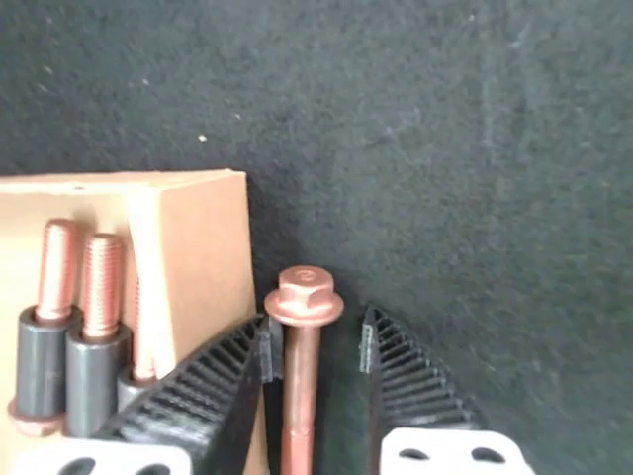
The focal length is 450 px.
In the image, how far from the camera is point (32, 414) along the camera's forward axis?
0.501 feet

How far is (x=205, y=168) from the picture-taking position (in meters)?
0.14

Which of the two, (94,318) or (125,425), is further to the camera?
(94,318)

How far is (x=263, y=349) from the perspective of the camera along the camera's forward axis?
0.381 feet

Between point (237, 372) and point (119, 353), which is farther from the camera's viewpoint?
point (119, 353)

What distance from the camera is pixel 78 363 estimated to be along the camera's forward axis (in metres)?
0.14

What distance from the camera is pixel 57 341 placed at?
5.83 inches

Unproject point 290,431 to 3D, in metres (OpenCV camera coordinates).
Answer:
(-0.008, 0.059, 0.136)

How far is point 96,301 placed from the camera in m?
0.14

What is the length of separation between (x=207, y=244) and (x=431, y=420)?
0.227 ft

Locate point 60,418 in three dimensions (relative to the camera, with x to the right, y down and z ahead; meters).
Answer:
(-0.089, 0.063, 0.157)

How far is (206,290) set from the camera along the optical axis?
119 mm

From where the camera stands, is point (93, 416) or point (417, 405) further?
point (93, 416)

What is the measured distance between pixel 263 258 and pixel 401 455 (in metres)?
0.08

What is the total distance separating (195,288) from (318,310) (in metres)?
0.03

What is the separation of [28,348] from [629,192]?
0.596 ft

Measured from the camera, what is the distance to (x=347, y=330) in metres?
0.14

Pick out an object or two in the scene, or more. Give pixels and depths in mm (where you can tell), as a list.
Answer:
- cloth [445, 148]
- cardboard box [193, 248]: 113 mm
